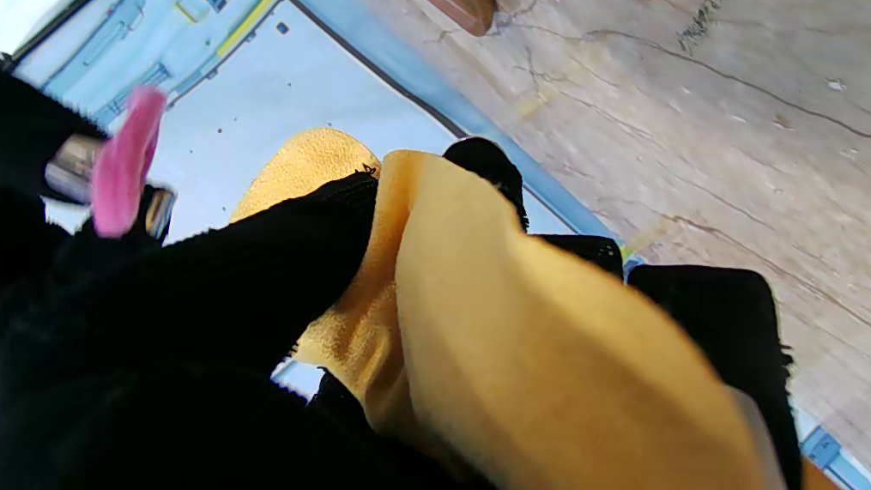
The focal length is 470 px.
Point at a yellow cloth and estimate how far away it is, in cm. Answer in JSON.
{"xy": [509, 362], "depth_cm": 6.9}
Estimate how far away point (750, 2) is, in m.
0.149
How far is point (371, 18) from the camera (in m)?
0.739
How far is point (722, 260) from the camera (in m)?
0.305
